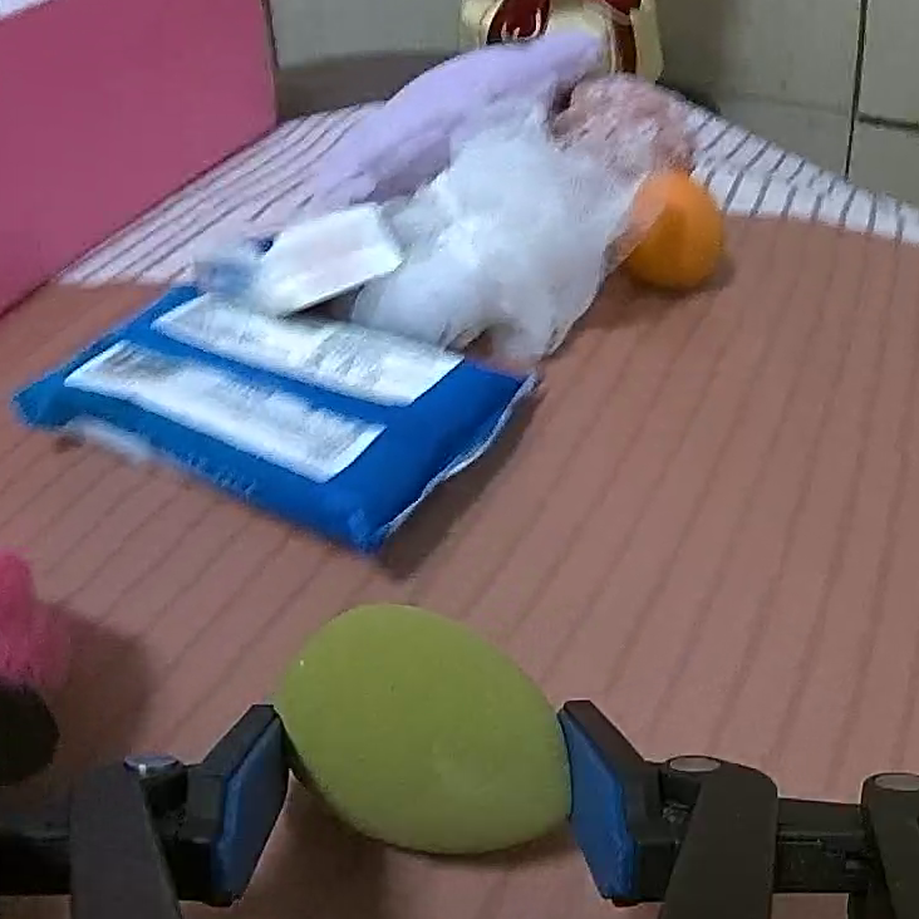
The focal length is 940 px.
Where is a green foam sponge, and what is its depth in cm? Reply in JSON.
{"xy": [424, 735], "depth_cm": 13.4}
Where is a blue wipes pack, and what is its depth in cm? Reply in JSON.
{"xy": [280, 414], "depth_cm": 23.9}
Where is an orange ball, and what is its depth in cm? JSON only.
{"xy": [676, 232], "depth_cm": 28.6}
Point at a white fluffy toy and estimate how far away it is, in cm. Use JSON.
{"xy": [506, 245], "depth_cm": 25.8}
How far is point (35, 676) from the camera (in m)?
0.165
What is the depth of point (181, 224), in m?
0.378
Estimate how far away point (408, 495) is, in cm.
21.8
